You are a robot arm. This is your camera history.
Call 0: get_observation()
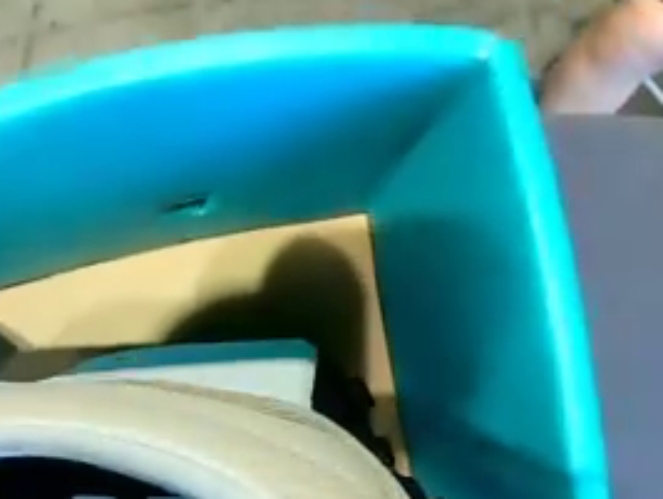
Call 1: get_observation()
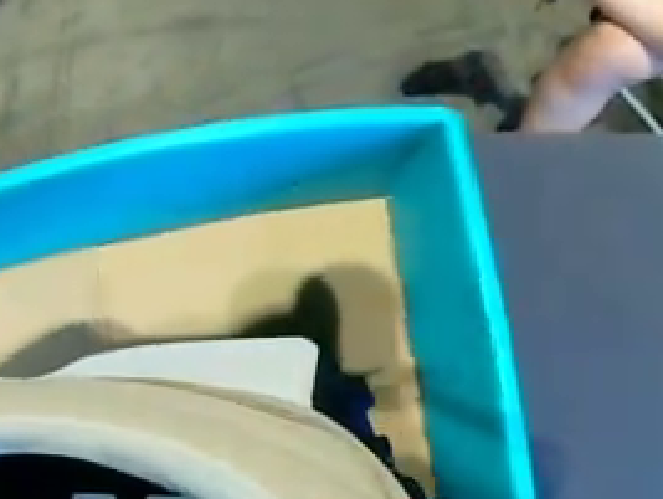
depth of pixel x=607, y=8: 68.6 cm
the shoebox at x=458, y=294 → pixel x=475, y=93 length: 113.8 cm
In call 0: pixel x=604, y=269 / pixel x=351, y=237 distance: 14.0 cm
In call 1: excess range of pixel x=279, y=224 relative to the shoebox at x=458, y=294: 10.2 cm
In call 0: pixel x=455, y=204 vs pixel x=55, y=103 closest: pixel x=55, y=103
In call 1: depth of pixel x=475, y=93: 126.9 cm
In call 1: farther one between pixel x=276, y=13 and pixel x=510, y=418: pixel x=276, y=13
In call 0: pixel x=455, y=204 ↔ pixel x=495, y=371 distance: 4.3 cm
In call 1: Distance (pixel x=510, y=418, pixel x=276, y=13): 125.9 cm
